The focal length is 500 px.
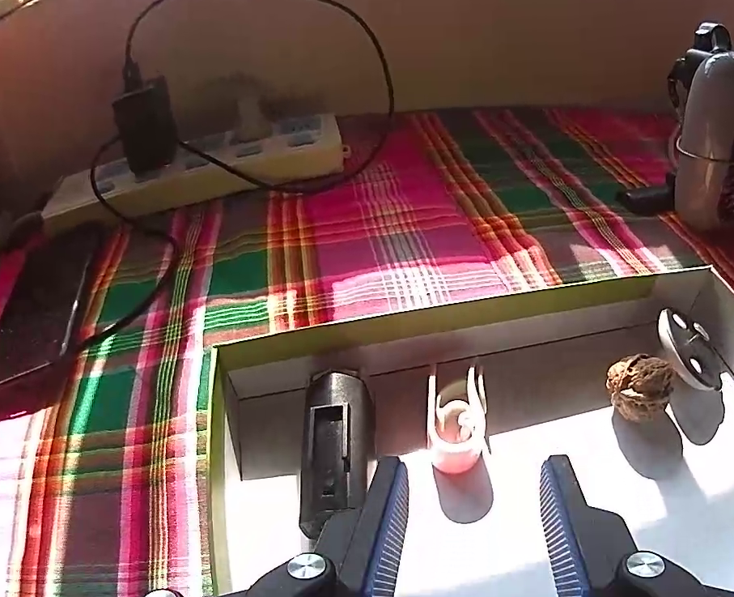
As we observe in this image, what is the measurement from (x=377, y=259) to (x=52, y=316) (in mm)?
205

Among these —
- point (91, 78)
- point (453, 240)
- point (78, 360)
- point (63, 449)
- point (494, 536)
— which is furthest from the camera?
point (91, 78)

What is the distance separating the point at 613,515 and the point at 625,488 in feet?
0.340

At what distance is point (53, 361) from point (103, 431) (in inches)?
2.18

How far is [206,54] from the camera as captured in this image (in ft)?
1.349

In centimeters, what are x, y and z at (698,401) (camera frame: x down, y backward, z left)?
(4.6, -19.0, -15.2)

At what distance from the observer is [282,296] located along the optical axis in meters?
0.271

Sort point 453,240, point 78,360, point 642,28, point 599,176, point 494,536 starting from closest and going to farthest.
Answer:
point 494,536, point 78,360, point 453,240, point 599,176, point 642,28

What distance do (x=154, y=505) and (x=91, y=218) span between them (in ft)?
0.849

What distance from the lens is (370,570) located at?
77 millimetres

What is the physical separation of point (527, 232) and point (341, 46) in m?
0.266

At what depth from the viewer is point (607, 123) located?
1.499 ft

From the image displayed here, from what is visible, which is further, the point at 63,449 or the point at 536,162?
the point at 536,162

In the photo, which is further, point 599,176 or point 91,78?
point 91,78

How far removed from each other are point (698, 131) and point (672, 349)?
0.565 ft

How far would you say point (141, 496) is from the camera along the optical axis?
0.613 feet

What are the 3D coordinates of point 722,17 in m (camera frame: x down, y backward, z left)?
(-0.358, -0.416, -0.397)

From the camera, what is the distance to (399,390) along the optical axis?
214 millimetres

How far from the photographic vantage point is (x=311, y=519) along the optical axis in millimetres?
156

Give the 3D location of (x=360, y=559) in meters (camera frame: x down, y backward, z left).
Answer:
(0.045, -0.080, 0.003)

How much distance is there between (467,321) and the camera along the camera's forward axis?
0.691 feet

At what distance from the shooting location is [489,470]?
0.181m

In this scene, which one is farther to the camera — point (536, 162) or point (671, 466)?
point (536, 162)
